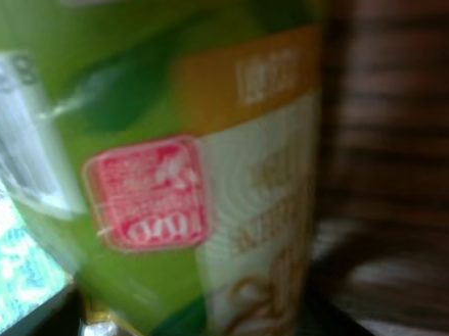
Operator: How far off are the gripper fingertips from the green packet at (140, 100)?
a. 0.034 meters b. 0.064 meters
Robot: b
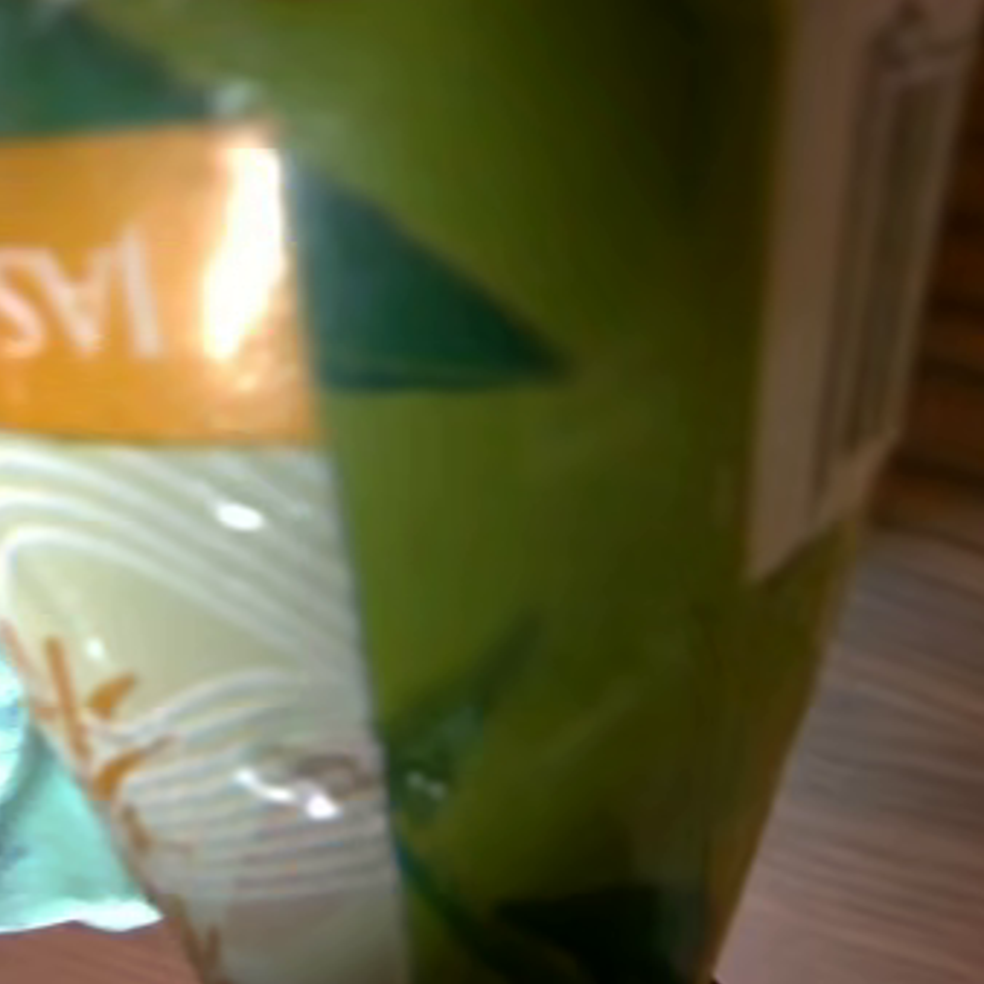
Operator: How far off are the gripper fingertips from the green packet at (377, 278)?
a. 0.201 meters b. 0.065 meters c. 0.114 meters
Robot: b
